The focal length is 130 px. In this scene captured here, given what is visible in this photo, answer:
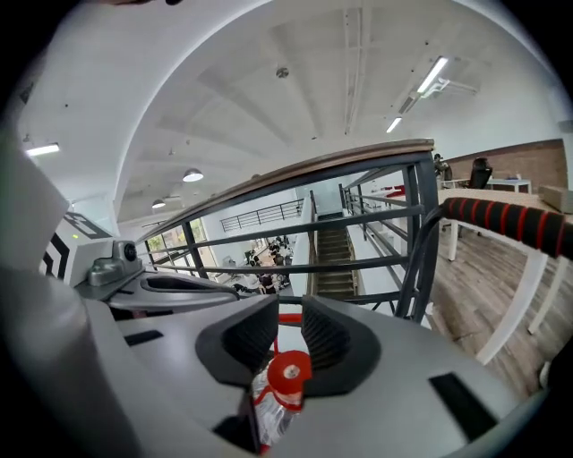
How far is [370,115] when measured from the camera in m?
3.482

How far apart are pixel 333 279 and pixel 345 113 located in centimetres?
575.1

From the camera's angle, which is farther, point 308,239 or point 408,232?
point 308,239

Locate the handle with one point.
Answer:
[286,317]

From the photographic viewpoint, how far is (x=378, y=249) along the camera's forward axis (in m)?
1.260

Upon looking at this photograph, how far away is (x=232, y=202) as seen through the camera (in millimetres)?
584

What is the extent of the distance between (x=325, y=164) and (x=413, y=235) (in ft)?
1.676

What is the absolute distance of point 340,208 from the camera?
248.61 inches

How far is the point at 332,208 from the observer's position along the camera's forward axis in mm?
6473

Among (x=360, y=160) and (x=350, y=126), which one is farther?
(x=350, y=126)

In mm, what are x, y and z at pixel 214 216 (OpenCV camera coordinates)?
(-4437, -841, 7532)

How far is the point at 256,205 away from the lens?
7.490m

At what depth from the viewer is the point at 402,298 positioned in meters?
0.268

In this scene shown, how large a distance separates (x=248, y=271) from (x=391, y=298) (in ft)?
2.248

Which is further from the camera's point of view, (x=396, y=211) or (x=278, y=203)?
(x=278, y=203)

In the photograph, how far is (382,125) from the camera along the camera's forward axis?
410.3 cm

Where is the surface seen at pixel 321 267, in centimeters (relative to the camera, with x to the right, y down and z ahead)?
(13.8, 14.7, 52.9)

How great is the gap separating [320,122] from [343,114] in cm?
91.0
